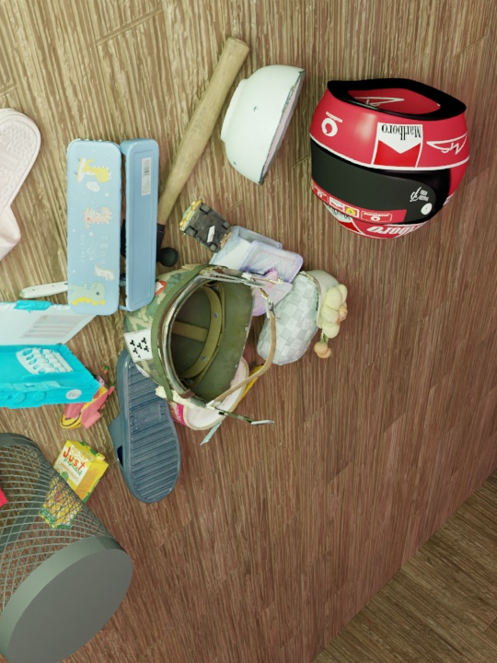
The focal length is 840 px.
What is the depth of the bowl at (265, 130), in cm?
108.2
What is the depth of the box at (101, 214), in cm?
99.8
